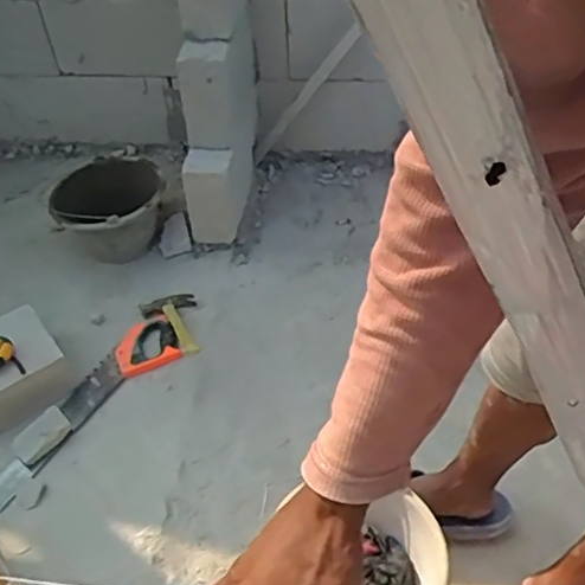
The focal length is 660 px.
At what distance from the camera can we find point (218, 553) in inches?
40.81

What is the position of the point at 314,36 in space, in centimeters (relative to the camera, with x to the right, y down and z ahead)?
(4.8, -57.0, 148.5)

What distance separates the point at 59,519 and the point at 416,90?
3.484 feet

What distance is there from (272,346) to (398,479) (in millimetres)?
888

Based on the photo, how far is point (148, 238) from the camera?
1.44m

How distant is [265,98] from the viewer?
1539 millimetres

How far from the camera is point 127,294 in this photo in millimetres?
1378

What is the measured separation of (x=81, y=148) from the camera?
5.683ft

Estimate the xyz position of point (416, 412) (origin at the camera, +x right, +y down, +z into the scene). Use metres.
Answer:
(0.076, 0.074, 0.413)

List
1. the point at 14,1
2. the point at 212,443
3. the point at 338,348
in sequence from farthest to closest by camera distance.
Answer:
the point at 14,1 > the point at 338,348 > the point at 212,443

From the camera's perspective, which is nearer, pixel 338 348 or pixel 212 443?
pixel 212 443

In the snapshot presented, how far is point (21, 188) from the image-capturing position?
167.2cm

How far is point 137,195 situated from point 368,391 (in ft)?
3.59

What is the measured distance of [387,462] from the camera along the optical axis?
0.42m

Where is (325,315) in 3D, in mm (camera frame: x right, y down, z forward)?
(66, 47, 1363)

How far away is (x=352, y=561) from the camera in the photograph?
405mm

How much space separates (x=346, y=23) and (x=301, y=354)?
70.7 centimetres

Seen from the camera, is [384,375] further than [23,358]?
No

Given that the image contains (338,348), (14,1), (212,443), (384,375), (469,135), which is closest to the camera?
(469,135)

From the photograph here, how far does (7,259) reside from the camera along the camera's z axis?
1.50m

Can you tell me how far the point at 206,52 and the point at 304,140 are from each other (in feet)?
1.22

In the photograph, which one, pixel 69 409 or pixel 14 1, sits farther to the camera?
pixel 14 1

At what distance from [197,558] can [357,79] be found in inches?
41.59
